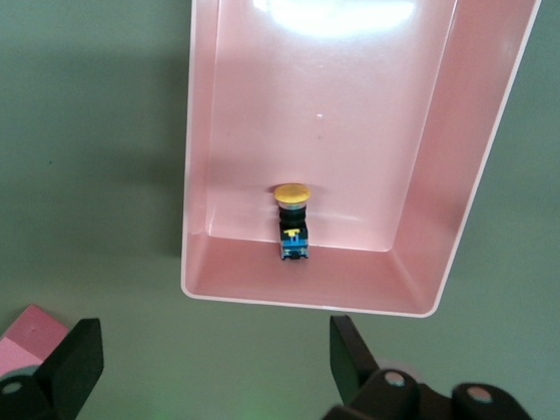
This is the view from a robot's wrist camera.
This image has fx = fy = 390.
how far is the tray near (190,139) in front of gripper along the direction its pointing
About 15.9 centimetres

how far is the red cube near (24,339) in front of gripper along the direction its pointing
About 27.9 centimetres

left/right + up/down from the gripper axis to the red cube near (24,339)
Left 24.5 centimetres, down 16.2 centimetres

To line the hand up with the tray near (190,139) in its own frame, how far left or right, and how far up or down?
Left 2.8 centimetres, up 7.5 centimetres

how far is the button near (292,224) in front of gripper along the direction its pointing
About 24.1 centimetres

